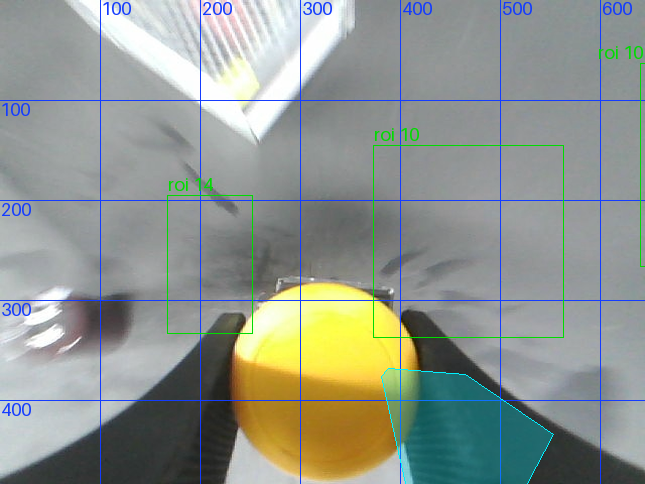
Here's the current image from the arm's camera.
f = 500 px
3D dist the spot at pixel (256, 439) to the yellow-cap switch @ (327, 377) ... 0.017 metres
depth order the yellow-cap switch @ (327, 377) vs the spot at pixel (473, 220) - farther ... the spot at pixel (473, 220)
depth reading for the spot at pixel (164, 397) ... 0.081 metres
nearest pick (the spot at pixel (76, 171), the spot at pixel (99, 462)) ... the spot at pixel (99, 462)
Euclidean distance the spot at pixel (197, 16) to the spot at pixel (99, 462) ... 0.255 metres
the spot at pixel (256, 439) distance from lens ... 0.092 metres
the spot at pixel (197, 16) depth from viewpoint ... 0.271 metres
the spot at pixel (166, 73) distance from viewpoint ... 0.286 metres
